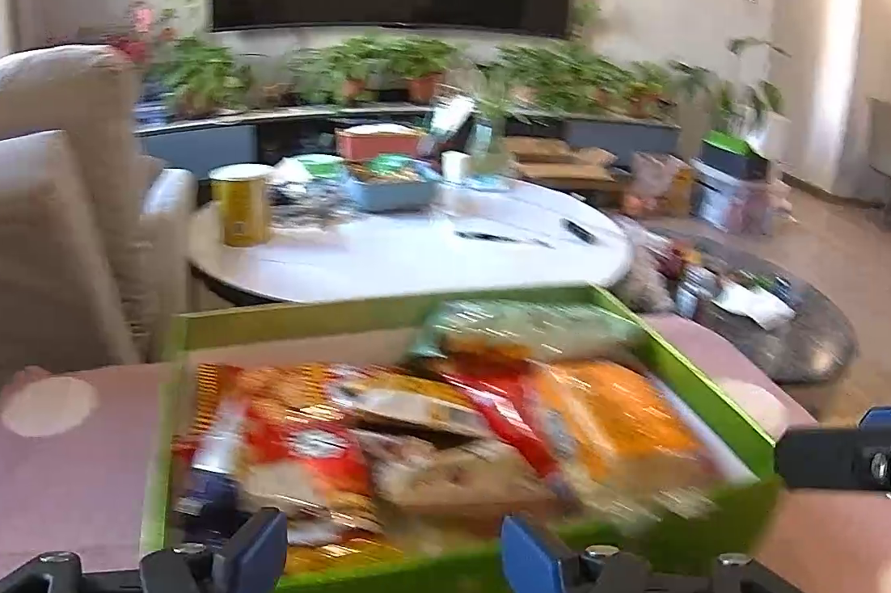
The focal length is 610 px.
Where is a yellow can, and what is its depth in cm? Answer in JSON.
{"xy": [239, 188], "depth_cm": 88.4}
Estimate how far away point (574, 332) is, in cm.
33.9
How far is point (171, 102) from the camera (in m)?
2.071
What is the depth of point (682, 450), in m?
0.221
